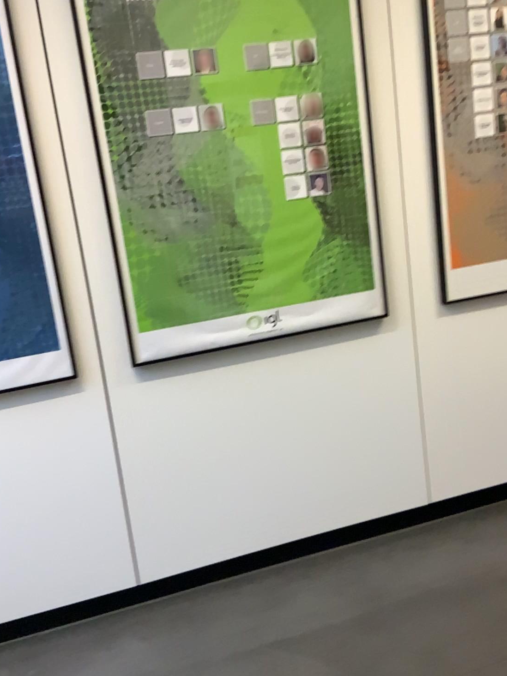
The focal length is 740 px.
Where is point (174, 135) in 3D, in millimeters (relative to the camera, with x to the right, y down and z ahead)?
(-246, -630, 2273)

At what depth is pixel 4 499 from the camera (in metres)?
2.40

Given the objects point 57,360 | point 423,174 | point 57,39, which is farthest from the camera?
point 423,174

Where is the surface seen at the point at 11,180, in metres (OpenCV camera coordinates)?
(-0.71, -0.46, 2.17)

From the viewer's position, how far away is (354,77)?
239 centimetres

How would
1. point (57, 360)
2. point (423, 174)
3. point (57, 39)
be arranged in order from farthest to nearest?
point (423, 174), point (57, 360), point (57, 39)

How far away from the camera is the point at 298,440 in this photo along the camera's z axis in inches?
104

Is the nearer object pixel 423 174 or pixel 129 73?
pixel 129 73

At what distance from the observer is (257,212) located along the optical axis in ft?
7.85

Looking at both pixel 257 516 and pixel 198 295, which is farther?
pixel 257 516

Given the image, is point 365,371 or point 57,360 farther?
point 365,371

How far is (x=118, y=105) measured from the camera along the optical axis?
2216 mm

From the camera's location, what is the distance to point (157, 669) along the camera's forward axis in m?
2.23

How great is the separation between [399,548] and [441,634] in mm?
489

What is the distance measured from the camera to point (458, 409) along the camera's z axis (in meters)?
2.80

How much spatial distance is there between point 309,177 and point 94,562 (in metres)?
1.47

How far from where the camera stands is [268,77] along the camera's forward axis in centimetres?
231

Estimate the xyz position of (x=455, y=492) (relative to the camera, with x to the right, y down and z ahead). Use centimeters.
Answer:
(78, 60, 287)

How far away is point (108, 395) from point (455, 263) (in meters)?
1.30

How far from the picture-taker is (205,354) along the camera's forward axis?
8.11 feet

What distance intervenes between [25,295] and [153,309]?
15.5 inches

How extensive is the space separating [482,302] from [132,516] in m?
1.47

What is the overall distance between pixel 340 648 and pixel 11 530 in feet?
3.60
